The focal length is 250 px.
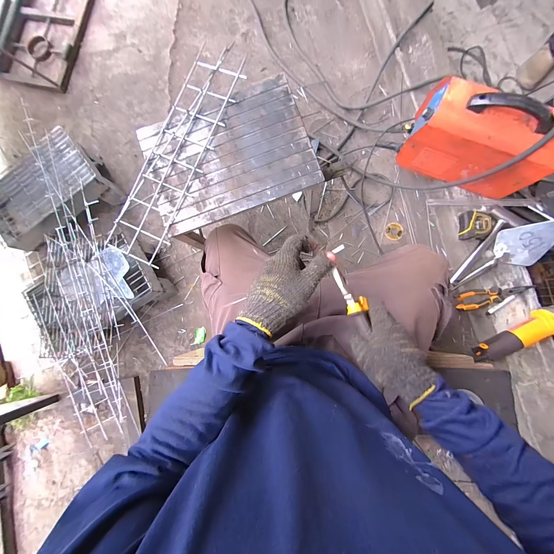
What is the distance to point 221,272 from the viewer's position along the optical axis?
53.2 centimetres

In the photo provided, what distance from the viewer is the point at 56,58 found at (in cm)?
103.6

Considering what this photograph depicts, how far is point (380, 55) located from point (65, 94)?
1278mm

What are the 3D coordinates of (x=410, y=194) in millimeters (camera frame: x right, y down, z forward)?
(471, -289, 868)

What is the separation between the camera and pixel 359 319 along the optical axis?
377mm

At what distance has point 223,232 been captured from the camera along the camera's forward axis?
1.918ft

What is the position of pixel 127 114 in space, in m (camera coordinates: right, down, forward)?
(-0.603, -0.654, 0.993)

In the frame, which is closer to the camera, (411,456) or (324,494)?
(324,494)

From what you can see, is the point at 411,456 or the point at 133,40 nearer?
the point at 411,456

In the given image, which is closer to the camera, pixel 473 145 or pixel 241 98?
pixel 241 98

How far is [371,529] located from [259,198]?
489 millimetres

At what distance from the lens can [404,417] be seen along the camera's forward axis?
405mm

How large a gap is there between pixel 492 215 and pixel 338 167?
1.613 ft

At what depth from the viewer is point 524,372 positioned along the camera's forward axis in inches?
27.98

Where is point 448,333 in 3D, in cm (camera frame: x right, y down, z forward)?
(56.3, 18.5, 81.1)

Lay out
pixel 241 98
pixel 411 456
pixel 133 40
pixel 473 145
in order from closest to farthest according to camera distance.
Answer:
pixel 411 456, pixel 241 98, pixel 473 145, pixel 133 40

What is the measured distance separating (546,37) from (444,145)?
116.4 centimetres

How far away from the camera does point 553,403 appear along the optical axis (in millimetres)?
698

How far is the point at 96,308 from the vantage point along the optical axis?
0.741 metres

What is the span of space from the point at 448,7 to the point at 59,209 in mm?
1904

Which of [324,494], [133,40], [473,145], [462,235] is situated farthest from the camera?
[133,40]

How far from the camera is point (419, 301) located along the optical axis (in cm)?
48.7

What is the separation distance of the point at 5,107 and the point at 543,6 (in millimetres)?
2485
